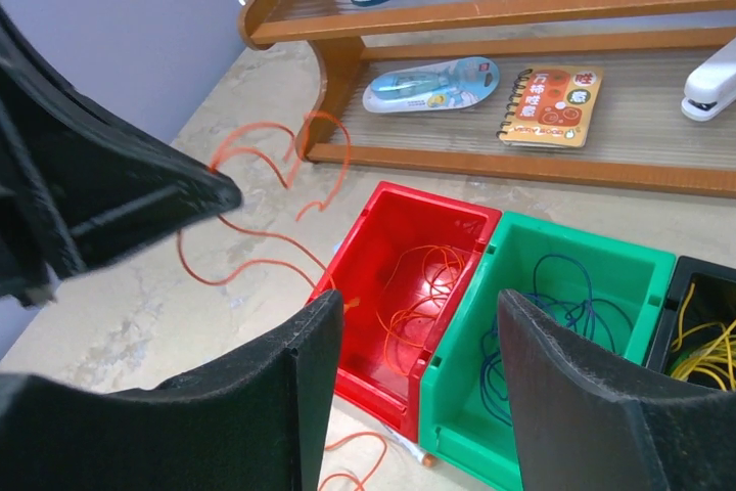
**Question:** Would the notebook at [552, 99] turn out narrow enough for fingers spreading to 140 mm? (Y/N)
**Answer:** Y

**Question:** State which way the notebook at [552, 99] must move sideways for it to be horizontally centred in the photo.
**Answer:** left

